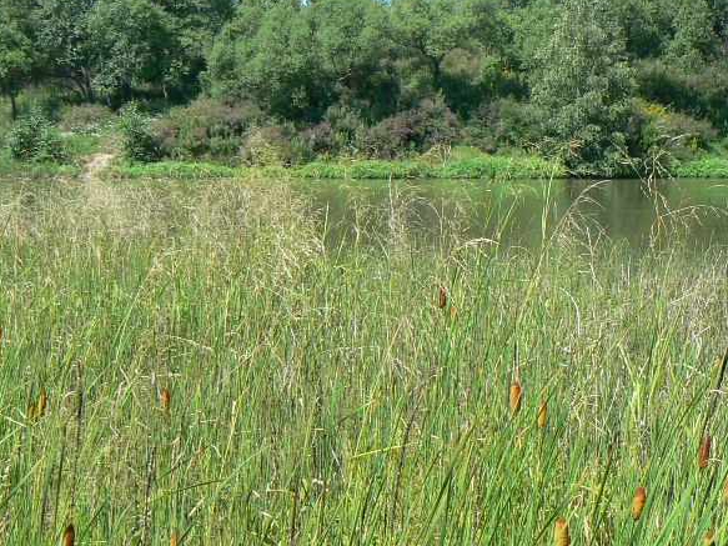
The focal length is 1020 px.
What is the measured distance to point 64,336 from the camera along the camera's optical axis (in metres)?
3.58

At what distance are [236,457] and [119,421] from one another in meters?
0.40

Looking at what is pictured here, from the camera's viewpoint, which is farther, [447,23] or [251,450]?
[447,23]

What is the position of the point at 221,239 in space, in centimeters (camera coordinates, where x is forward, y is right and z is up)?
(537, -75, 18)

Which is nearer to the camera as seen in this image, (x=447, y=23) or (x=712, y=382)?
(x=712, y=382)

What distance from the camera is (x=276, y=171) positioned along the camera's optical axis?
7553 millimetres

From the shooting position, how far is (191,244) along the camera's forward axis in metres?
5.15

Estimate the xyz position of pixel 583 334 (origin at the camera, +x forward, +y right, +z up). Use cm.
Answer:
(326, 70, -20)

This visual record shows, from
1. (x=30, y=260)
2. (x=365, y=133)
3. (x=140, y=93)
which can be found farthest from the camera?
(x=140, y=93)

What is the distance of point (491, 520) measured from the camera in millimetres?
1532

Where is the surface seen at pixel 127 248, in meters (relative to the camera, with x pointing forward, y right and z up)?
(5.60, -1.30, 0.14)

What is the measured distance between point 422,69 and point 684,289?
31.0m

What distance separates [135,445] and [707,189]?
14.4 metres

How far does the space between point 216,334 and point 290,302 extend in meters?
0.34

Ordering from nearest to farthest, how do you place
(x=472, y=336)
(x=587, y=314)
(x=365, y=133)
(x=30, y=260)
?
(x=472, y=336), (x=587, y=314), (x=30, y=260), (x=365, y=133)

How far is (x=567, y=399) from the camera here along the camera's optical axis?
2.51 meters

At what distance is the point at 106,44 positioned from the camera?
35072mm

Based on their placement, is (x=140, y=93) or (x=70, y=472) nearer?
(x=70, y=472)

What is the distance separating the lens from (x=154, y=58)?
35.1 m

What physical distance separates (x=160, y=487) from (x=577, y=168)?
2.25 metres

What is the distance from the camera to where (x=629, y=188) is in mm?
21778

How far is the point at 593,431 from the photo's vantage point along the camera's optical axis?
8.30 ft

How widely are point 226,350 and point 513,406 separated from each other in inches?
70.4
